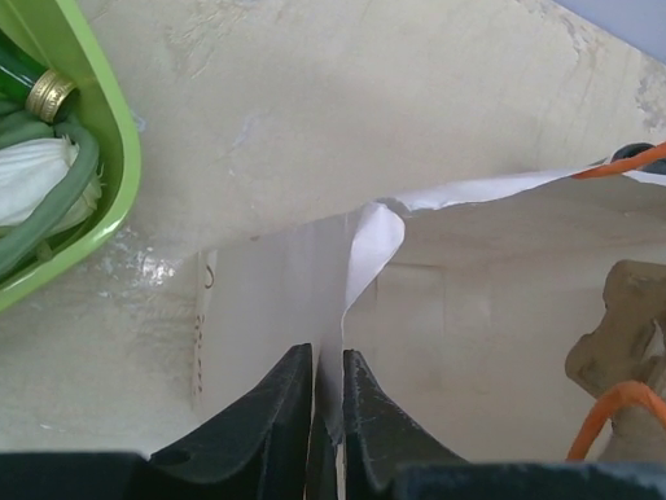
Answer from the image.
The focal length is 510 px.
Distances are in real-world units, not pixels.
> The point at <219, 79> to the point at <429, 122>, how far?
~180 mm.
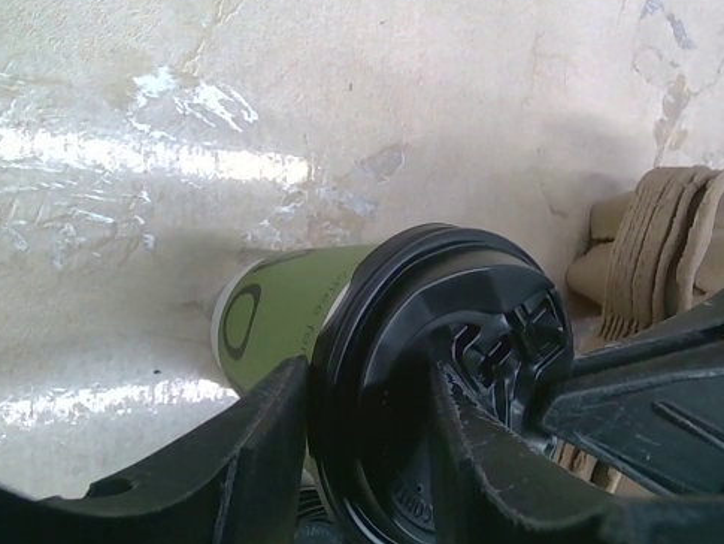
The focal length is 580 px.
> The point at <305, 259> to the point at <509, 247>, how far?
~67 mm.
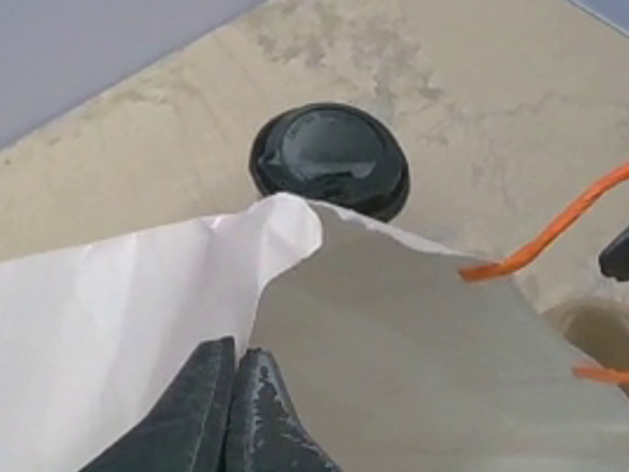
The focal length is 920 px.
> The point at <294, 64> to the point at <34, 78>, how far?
~205 mm.
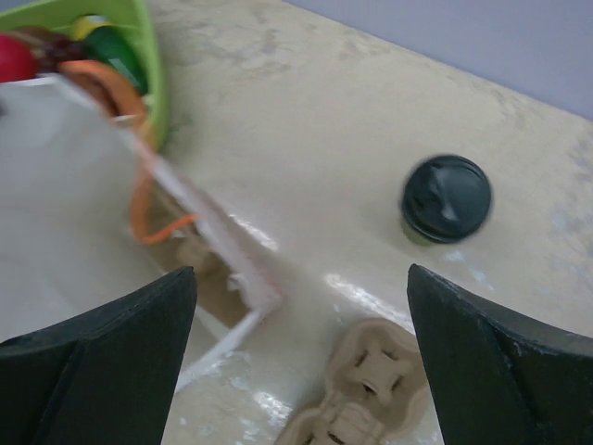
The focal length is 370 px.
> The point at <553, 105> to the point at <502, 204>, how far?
~160 mm.
